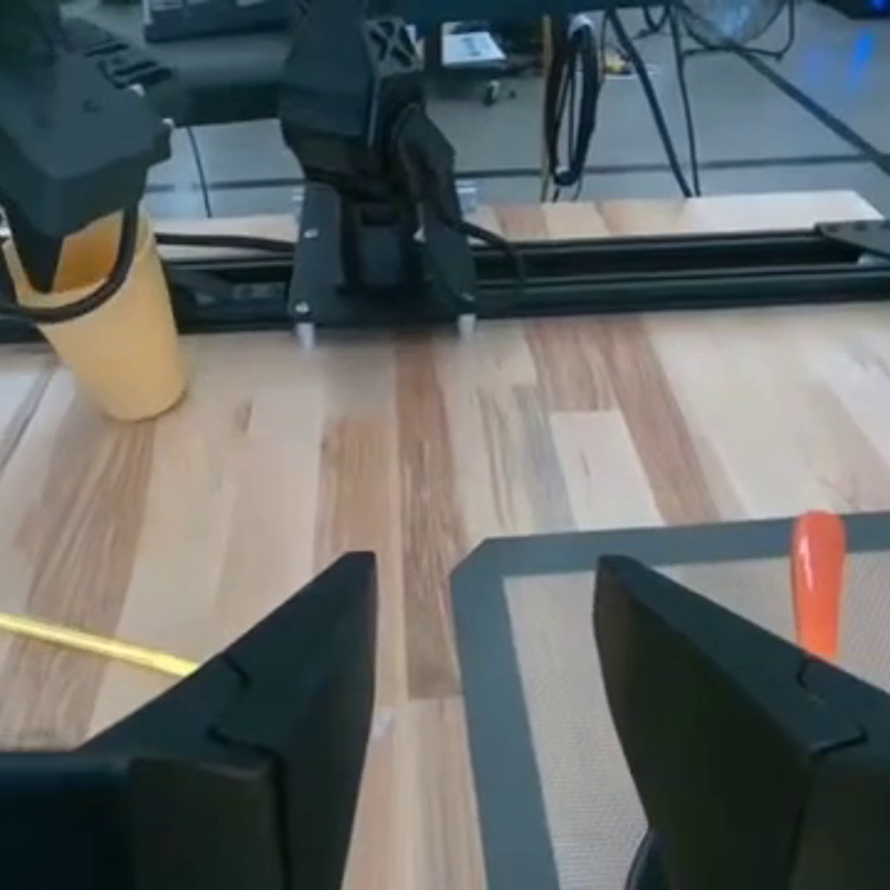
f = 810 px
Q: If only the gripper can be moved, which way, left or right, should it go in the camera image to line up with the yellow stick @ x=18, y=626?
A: left
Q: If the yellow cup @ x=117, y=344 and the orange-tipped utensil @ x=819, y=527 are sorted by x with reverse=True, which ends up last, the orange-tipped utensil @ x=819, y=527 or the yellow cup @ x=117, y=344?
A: the yellow cup
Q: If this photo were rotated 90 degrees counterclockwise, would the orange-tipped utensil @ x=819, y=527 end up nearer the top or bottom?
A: top
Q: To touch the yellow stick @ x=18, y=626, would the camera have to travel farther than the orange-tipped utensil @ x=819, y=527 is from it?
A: yes
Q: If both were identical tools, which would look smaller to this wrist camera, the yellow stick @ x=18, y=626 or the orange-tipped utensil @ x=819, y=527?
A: the yellow stick
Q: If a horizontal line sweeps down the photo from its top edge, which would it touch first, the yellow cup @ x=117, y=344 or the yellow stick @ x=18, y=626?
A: the yellow cup
